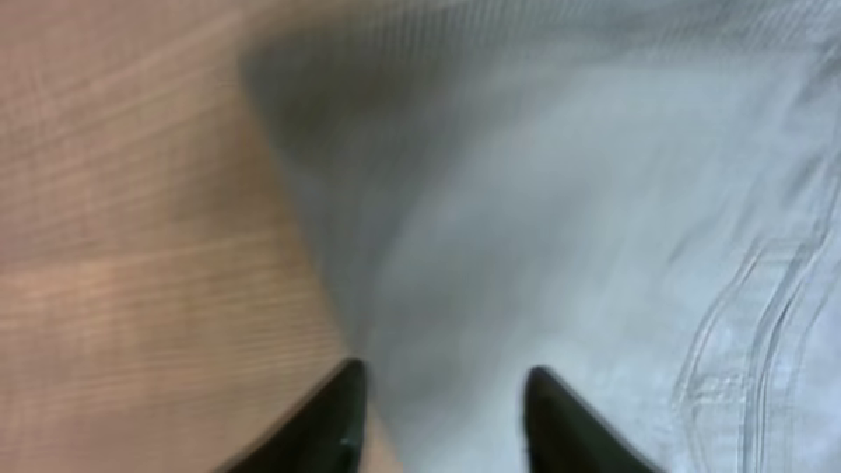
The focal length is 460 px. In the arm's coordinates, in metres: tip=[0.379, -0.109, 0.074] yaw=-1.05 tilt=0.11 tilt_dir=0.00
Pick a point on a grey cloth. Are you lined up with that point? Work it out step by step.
Grey cloth: at (585, 146)
Going straight down, the gripper lands at: (435, 233)
Gap right in the picture ~ 0.054 m
Gap up in the picture ~ 0.034 m
Picture right, in the arm's axes = (cos(yaw), sin(yaw)) = (cos(-1.05), sin(-1.05)) = (0.498, -0.867)
Picture up, in the arm's axes = (-sin(yaw), cos(yaw)) = (0.867, 0.498)
Move = gap right * picture right + gap up * picture up = 0.054 * (0.498, -0.867) + 0.034 * (0.867, 0.498) = (0.056, -0.030) m
Goal = tip + move = (0.379, -0.109) + (0.056, -0.030) = (0.435, -0.139) m
Distance to move = sqrt(0.056**2 + (-0.030)**2) = 0.064 m
Lined up (within 0.02 m)? 0.064 >= 0.02, so no
